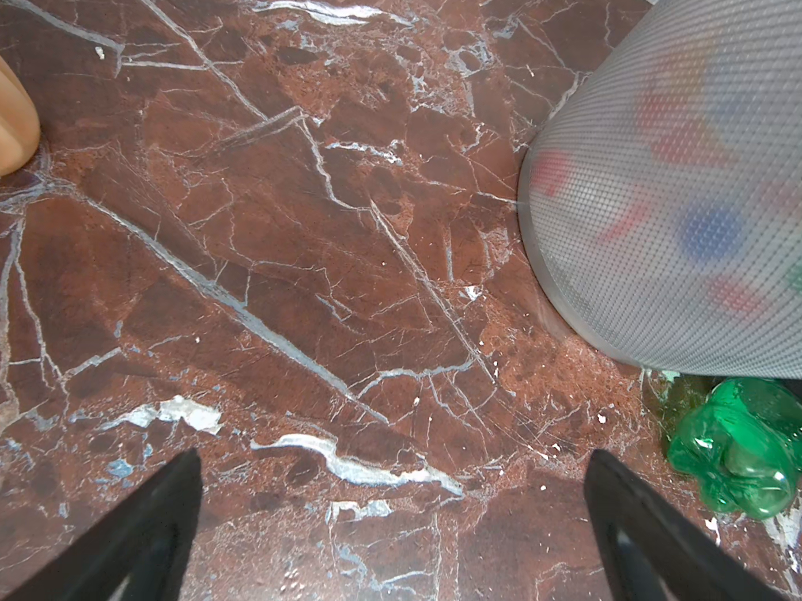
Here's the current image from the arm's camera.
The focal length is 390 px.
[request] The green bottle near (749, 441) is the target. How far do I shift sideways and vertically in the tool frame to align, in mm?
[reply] Right by 222 millimeters, down by 116 millimeters.
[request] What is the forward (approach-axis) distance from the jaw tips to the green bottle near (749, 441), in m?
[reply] 0.101 meters.
